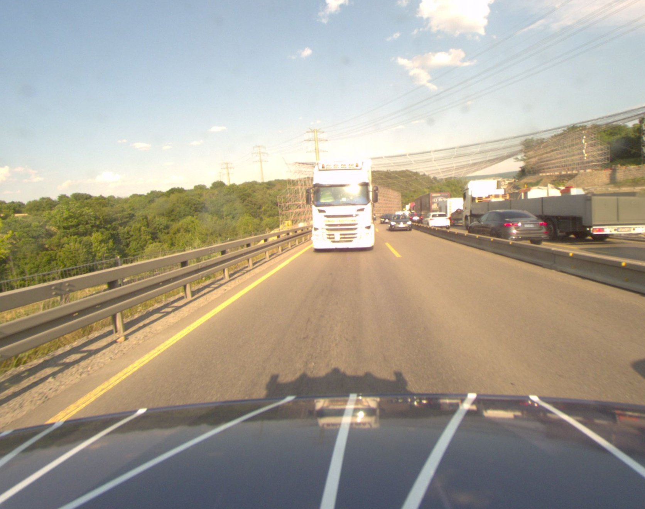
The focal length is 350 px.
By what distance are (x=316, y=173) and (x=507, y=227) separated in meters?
7.48

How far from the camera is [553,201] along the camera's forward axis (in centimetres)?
1397

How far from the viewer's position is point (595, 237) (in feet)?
47.3

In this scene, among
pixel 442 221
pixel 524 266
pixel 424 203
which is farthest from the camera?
pixel 424 203

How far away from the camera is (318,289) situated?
25.9ft

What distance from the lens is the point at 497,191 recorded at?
24.6 m

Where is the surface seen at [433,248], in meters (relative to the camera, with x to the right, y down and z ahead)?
(4.73, -0.24, 14.55)

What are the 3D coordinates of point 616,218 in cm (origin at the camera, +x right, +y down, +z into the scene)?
(1046, -126, 1153)

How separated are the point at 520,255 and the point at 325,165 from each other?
9471 mm

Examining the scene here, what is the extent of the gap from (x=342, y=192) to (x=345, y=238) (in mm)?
2904

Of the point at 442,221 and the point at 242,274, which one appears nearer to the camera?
the point at 242,274

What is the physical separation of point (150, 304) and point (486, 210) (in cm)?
2134

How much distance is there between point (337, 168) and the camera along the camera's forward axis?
13303mm

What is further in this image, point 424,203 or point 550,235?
point 424,203

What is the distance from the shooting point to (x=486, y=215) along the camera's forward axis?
2250 cm

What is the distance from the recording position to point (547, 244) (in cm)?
1271

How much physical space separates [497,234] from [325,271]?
7481mm

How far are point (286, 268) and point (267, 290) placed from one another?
10.4ft

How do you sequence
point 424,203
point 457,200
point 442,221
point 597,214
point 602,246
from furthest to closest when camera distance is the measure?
point 424,203, point 457,200, point 442,221, point 602,246, point 597,214

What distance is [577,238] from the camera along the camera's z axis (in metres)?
15.7

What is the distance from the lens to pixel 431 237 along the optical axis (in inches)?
814

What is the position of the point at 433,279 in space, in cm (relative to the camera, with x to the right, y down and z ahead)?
(265, 59, 819)
